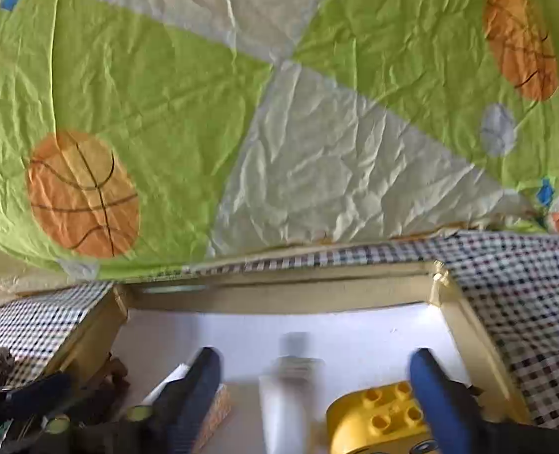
### hey which is further back, the point at (149,179) or the point at (336,380)
Use a full sentence.
Of the point at (149,179) and the point at (336,380), the one sitting further away is the point at (149,179).

### Find the distance between the point at (379,222) and the point at (336,380). Use a full sentence.
The direct distance between the point at (379,222) and the point at (336,380) works out to 19.4 centimeters.

### Between the point at (527,237) and the point at (346,11), which is further from where the shot was taken? Use a full sentence.
Comparing how far the point at (346,11) and the point at (527,237) are from the camera, the farther is the point at (527,237).

### depth from camera for the point at (511,41)
Use a full sentence.
The scene depth at the point at (511,41) is 24.2 centimeters.

### How much distance separates the camera from the point at (68,135)? Use a full sentence.
The point at (68,135) appears at a camera distance of 26.3 centimeters.

